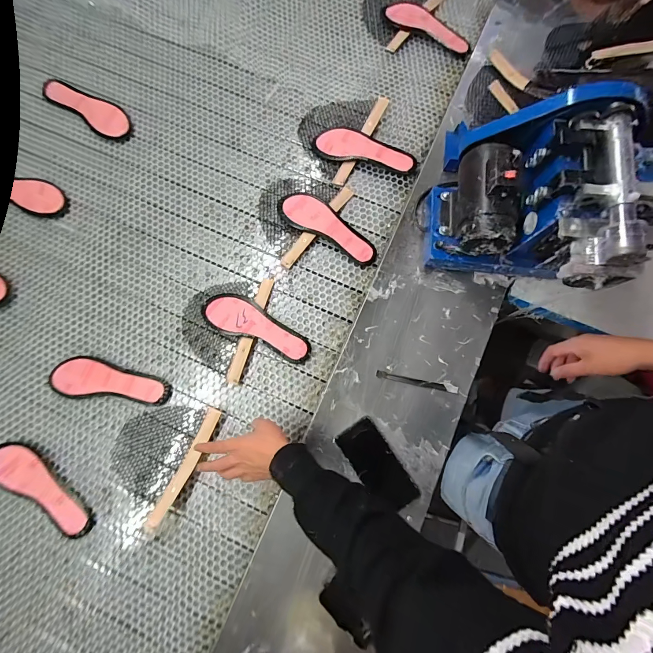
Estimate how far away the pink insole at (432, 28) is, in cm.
77.5
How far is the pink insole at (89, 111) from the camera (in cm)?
75.2
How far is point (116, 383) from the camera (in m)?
0.63
